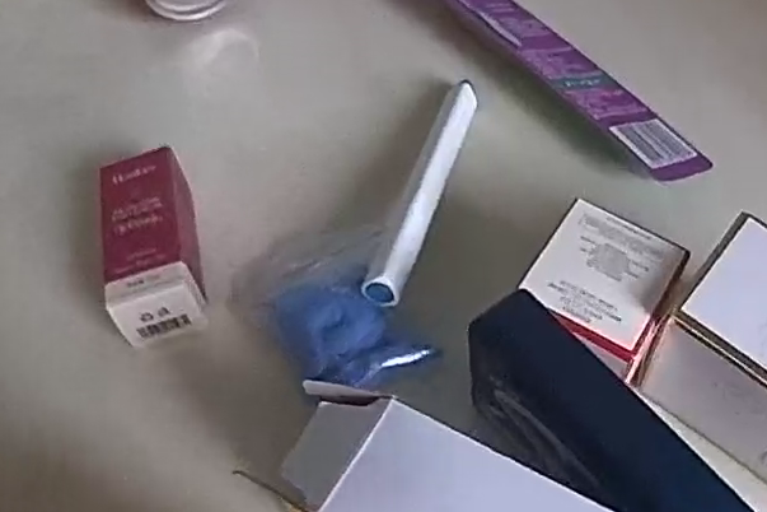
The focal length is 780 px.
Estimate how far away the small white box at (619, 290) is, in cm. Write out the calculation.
Actual size ≈ 4.1 cm
Endpoints: (547, 240), (660, 318)
Size in the image = √((660 - 547)² + (318 - 240)²) = 137 px
Depth = focal length × actual size / size in the image = 780 × 4.1 / 137 = 23.3 cm
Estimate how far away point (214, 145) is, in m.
0.31
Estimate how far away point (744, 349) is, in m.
0.20
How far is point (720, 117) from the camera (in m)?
0.31
